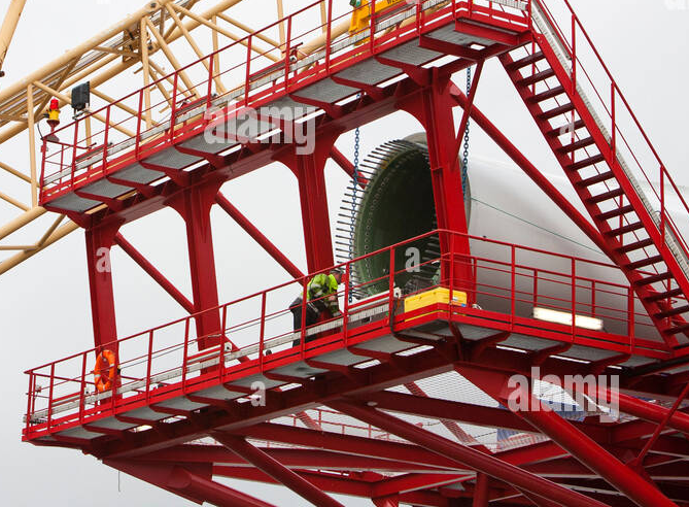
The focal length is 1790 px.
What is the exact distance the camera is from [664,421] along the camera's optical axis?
1381 inches

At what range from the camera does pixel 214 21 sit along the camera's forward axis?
4962 cm

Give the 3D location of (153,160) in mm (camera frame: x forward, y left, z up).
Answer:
(39760, 4246, 2074)

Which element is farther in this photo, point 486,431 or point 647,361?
point 486,431

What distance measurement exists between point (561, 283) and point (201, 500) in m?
11.1

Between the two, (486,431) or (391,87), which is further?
(486,431)

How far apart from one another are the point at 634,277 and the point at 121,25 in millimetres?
21227

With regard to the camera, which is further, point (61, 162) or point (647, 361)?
point (61, 162)

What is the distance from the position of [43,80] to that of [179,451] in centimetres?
1565

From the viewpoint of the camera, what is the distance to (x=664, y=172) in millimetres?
35962

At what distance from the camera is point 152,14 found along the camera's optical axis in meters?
50.1

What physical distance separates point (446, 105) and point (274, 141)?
4.80 m

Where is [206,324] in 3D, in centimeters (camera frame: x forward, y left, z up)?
(3910, 301, -154)

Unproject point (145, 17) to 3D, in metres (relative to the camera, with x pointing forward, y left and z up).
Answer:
(49.99, 5.59, 6.64)

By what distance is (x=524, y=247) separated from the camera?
34.2m

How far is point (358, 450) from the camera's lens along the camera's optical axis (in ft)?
129

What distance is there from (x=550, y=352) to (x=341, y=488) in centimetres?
1138

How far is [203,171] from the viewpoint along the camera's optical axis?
40.1 meters

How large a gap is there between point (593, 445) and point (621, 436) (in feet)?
15.9

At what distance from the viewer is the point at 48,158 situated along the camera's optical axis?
4352 centimetres

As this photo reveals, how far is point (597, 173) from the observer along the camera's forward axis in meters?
33.9
